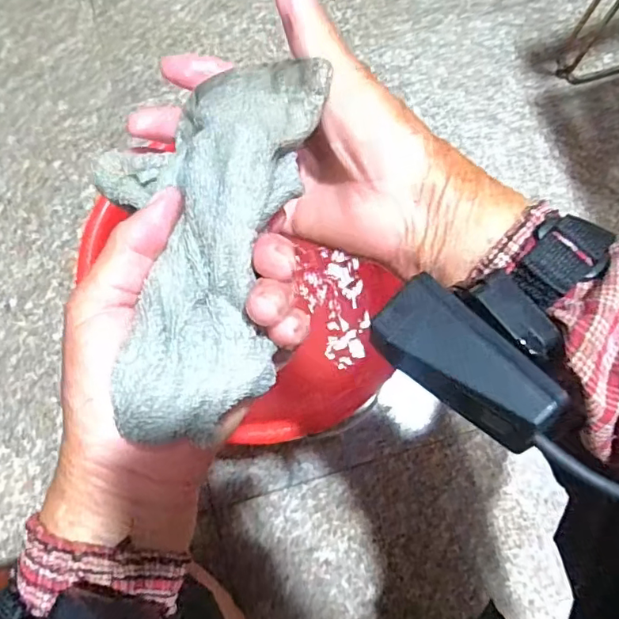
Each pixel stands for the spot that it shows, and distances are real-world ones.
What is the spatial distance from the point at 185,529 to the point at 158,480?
0.95 inches

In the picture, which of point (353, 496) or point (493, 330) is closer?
point (493, 330)

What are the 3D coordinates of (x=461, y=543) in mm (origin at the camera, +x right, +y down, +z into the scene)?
(194, 298, 688)

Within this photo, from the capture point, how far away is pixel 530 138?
808 mm

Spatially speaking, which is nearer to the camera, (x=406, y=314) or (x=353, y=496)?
(x=406, y=314)

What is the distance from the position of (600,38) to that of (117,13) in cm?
74.7

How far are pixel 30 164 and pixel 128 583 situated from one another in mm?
772

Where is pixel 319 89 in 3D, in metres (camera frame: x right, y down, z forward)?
(0.004, -0.091, 0.223)

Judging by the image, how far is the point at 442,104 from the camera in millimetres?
804

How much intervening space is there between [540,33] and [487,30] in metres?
0.084

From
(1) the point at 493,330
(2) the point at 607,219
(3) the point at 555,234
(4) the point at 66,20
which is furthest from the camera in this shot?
(4) the point at 66,20

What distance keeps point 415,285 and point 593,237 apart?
7.5 centimetres

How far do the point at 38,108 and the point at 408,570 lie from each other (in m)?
0.845

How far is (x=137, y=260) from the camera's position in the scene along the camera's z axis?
0.700 ft

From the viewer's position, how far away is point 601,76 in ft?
2.668

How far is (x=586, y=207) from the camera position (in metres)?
0.782

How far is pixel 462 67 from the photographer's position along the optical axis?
82.6 centimetres

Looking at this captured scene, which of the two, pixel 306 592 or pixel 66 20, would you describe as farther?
pixel 66 20

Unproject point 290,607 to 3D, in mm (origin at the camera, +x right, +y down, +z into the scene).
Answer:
(-24, 366, 665)

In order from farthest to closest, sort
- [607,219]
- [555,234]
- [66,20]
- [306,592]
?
[66,20], [607,219], [306,592], [555,234]

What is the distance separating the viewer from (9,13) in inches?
34.09

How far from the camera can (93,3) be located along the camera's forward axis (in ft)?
2.820

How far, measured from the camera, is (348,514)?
0.690 meters
